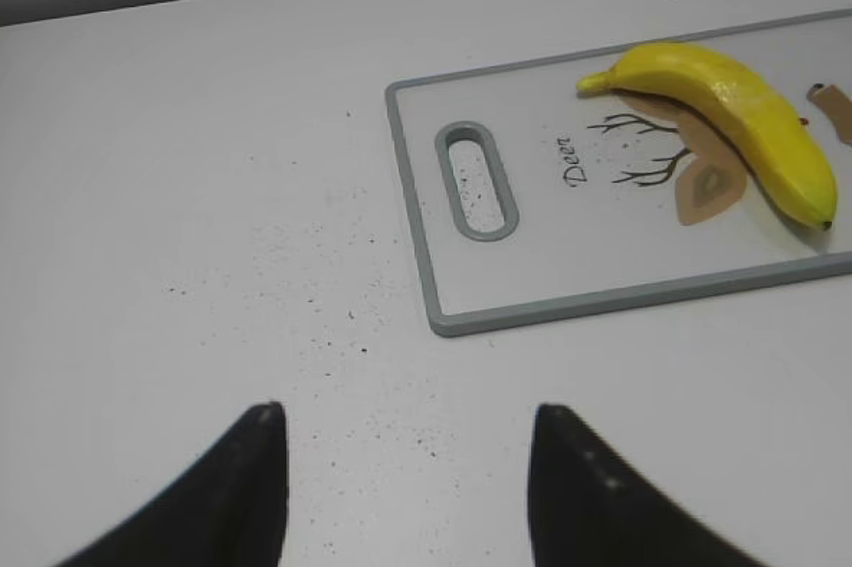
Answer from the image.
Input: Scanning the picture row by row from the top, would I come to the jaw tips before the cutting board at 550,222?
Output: No.
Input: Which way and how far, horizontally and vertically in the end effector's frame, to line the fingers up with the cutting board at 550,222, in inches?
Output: You'd move 3.6 in to the right and 2.0 in down.
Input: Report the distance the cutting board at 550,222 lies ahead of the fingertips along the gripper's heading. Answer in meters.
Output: 0.316 m or so.
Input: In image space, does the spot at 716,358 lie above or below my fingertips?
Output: In the camera image, the spot at 716,358 is above the fingertips.
